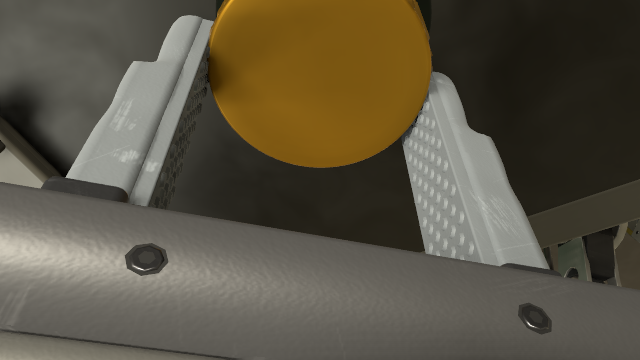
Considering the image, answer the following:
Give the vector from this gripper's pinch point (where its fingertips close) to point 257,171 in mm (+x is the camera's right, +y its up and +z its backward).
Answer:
(-45, -24, -229)

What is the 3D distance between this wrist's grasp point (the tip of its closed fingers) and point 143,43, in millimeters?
217

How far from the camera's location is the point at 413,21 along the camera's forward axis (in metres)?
0.12

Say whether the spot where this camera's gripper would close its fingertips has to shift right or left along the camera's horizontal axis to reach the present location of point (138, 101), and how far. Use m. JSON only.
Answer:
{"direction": "left", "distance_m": 0.035}

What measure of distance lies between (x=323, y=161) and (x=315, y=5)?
0.151 ft

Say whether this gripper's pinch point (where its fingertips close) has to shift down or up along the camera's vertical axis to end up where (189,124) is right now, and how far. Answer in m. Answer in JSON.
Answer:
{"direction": "down", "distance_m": 0.018}

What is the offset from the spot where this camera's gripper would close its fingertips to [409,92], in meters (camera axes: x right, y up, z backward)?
(0.026, -0.008, 0.014)

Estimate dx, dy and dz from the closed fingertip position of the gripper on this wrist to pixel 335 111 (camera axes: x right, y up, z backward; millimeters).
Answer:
(6, -12, 10)

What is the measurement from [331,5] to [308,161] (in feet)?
0.15

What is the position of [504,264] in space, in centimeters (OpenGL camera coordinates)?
(3.3, -1.5, -9.2)

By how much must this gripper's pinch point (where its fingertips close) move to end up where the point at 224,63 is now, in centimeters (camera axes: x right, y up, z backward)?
(-2.3, 0.0, 1.8)

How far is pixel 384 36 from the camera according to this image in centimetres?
12.6

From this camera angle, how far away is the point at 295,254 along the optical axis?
0.215 feet

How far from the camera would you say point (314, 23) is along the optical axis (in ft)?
0.41

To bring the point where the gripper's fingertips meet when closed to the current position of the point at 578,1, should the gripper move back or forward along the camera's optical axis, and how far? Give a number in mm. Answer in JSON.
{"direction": "forward", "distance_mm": 139}

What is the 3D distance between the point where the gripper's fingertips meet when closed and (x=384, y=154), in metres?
0.22

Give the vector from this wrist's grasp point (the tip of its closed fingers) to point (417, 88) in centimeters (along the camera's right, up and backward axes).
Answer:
(2.8, -0.7, 1.5)

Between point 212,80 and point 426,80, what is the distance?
57mm

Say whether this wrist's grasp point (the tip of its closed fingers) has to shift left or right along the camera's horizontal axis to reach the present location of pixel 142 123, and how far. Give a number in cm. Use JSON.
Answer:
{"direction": "left", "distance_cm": 3.2}

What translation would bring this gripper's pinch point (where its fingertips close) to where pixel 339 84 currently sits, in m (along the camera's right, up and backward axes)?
(0.007, -0.006, 0.015)
